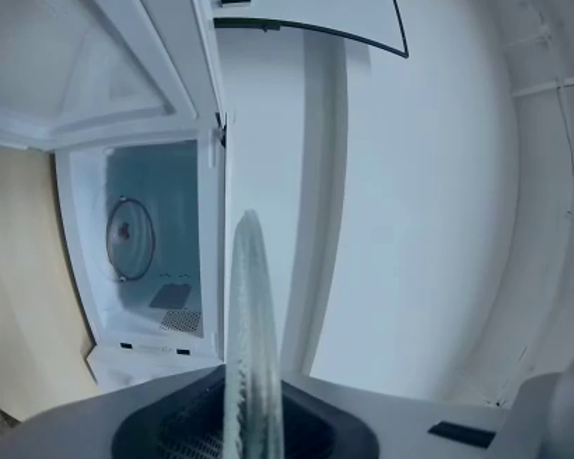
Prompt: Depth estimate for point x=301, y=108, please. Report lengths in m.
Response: The depth is 1.002 m.

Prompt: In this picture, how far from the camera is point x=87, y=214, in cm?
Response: It's 22.4 cm away.

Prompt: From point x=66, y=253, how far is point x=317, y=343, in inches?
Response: It's about 45.1 in.

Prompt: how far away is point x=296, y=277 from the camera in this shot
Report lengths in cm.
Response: That's 109.5 cm.

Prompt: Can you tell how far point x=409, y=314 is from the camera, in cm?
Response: I'd estimate 115.4 cm.

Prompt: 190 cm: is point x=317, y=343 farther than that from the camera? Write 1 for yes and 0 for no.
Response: 0

